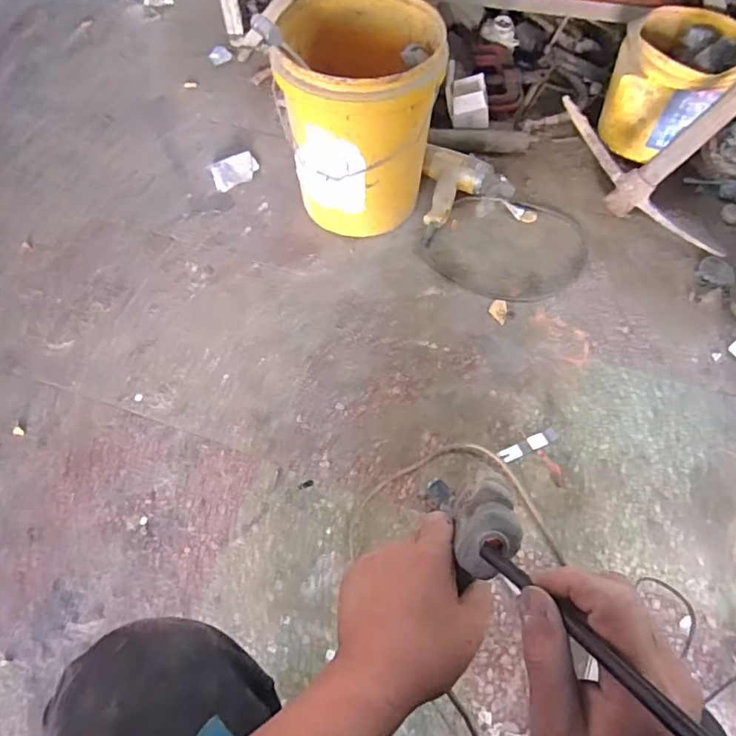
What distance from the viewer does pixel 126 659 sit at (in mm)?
351

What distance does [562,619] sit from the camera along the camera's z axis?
0.287 m

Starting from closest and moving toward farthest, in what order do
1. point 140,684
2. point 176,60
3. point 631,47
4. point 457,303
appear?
point 140,684, point 457,303, point 631,47, point 176,60

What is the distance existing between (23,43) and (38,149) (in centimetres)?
55.7

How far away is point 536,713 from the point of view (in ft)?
0.905

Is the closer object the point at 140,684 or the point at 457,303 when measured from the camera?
the point at 140,684

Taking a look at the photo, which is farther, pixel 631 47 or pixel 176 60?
pixel 176 60

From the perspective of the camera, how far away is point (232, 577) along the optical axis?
2.651 ft

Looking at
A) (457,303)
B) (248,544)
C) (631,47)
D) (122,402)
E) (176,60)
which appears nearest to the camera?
(248,544)

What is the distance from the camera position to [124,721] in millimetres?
323

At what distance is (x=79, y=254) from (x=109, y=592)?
28.06 inches

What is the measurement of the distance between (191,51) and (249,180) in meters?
0.588

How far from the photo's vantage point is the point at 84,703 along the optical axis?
0.332 metres

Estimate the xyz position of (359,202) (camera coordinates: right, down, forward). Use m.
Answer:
(-0.017, -0.340, 1.081)

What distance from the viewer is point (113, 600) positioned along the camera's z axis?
79.3 cm

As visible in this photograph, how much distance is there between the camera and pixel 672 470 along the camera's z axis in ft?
2.954

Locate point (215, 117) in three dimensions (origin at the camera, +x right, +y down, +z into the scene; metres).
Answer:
(-0.396, -0.651, 1.369)

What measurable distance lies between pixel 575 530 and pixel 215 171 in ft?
3.607

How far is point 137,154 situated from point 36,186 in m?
0.242

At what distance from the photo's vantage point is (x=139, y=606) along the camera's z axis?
0.791 m

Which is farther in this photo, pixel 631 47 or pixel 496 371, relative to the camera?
pixel 631 47

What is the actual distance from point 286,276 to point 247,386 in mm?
267

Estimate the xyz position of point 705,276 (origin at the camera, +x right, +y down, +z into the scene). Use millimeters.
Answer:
(715, -193, 1110)
